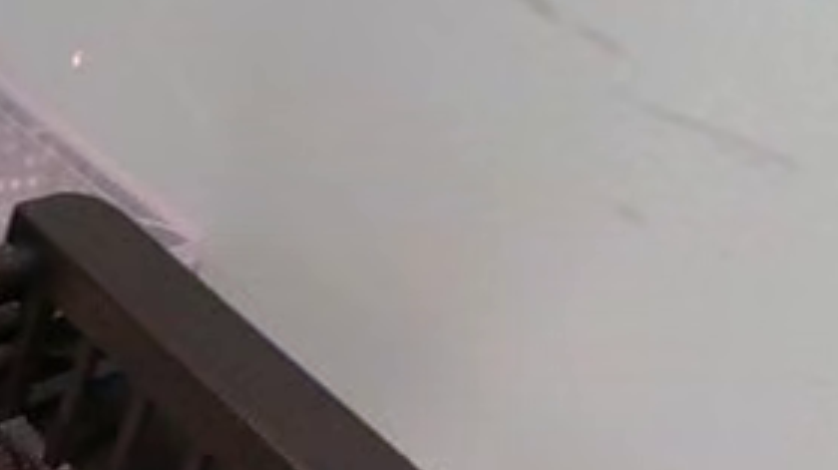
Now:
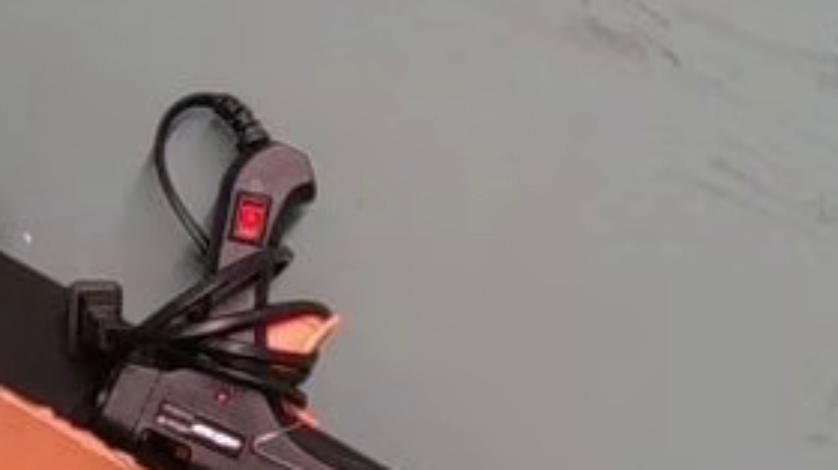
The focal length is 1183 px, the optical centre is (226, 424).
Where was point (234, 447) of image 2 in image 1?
out of view
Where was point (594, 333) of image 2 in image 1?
out of view
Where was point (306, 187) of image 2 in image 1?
out of view
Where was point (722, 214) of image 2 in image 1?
out of view
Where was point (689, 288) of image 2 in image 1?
out of view
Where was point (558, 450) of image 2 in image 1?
out of view
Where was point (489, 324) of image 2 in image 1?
out of view
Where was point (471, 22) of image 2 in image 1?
out of view
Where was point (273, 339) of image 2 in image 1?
out of view
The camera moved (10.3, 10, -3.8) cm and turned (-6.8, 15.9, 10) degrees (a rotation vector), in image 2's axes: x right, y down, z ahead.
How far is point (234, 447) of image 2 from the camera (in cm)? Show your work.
In image 1: out of view, so can't triangulate
Estimated depth ≈ 35.7 cm
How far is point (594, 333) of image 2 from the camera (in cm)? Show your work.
In image 1: out of view, so can't triangulate
Estimated depth ≈ 36.3 cm
